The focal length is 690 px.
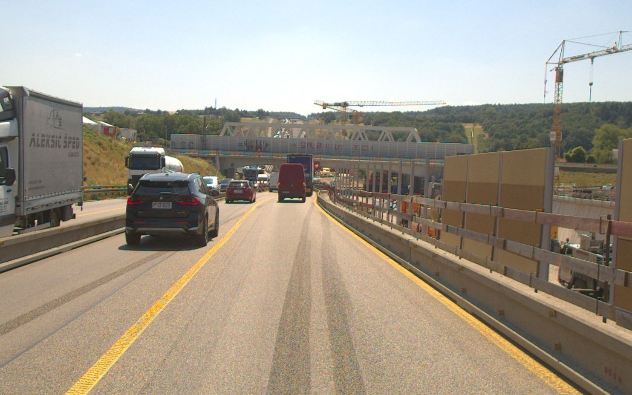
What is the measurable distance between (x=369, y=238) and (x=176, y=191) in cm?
543

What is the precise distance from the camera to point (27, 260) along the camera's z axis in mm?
11871

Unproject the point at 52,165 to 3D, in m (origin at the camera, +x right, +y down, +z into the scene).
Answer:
(-6.28, -0.71, 16.20)

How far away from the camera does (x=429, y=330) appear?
7.33 m

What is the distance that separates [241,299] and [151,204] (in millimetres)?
6083

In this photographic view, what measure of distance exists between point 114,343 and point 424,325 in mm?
3283

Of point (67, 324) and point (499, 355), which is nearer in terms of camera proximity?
point (499, 355)

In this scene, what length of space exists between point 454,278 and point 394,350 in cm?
343

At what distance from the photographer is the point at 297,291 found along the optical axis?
9.74 meters

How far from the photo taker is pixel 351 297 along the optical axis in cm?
931

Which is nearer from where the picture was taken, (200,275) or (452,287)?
(452,287)

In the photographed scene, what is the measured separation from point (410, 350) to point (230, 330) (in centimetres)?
189

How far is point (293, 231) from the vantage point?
21.3 m

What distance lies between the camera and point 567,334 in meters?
5.84

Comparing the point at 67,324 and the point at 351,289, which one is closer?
the point at 67,324

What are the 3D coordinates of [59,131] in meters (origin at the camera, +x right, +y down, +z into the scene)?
(-6.26, -1.53, 16.54)

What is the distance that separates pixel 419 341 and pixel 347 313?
1598mm

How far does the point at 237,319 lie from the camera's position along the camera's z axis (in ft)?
25.3

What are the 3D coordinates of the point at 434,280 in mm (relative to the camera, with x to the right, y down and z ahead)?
(1780, 1194, 10493)

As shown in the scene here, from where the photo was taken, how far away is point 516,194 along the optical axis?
86.9 ft

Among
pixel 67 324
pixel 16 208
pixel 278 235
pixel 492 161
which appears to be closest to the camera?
pixel 67 324

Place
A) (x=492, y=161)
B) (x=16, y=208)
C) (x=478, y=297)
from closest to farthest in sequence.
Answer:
(x=478, y=297) → (x=16, y=208) → (x=492, y=161)

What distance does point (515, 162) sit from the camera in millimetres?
26564
